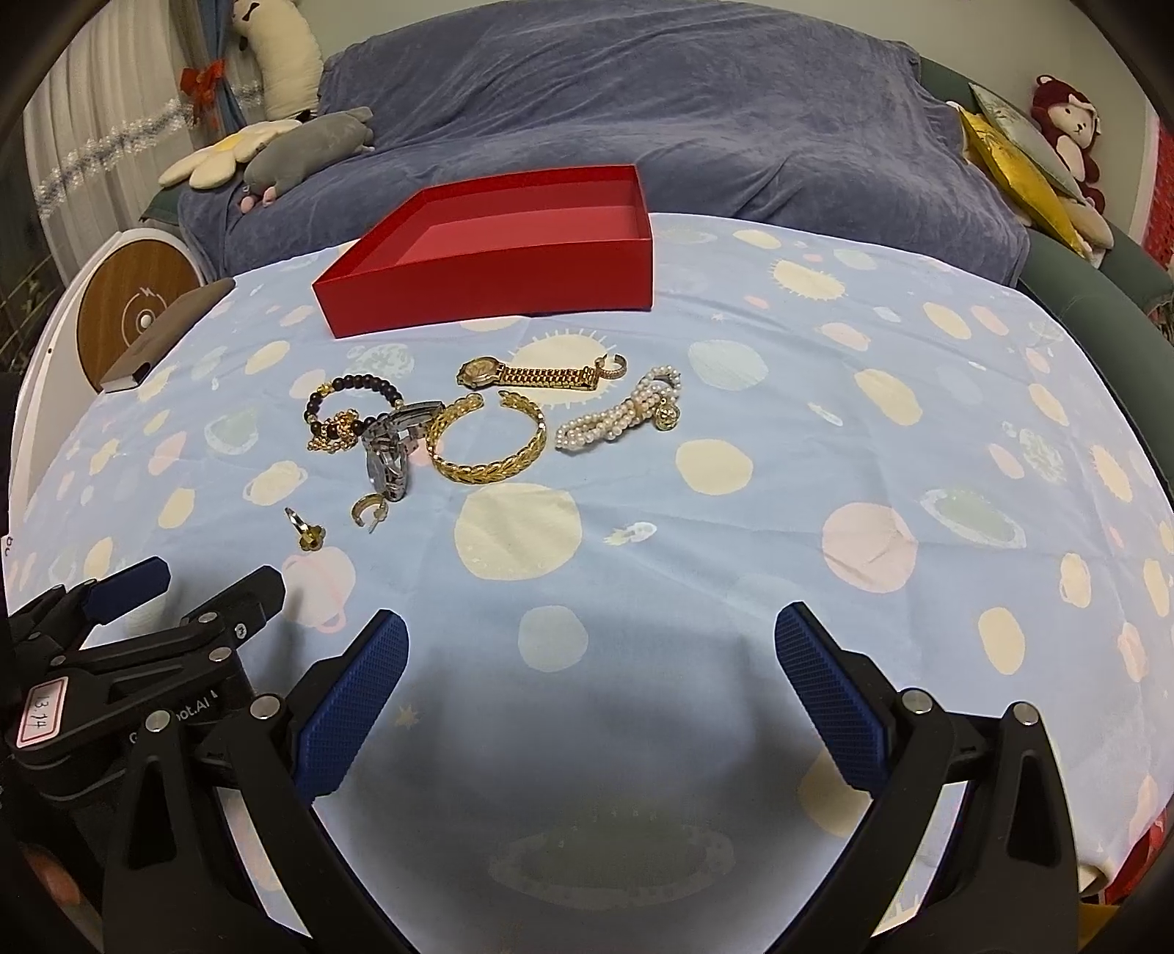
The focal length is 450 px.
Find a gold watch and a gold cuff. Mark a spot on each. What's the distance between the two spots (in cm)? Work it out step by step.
Gold watch: pixel (483, 372), depth ≈ 24.2 cm
Gold cuff: pixel (495, 472), depth ≈ 19.9 cm
Gap in the image plane ≈ 5.8 cm
Depth gap = 24.2 − 19.9 = 4.3 cm
Total distance = √(gap in the image plane² + depth gap²) = √(5.8² + 4.3²) = 7.2 cm
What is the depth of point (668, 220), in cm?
40.0
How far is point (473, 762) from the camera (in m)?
0.123
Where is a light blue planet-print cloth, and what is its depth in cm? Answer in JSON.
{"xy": [593, 759], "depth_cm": 12.3}
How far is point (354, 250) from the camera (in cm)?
30.6
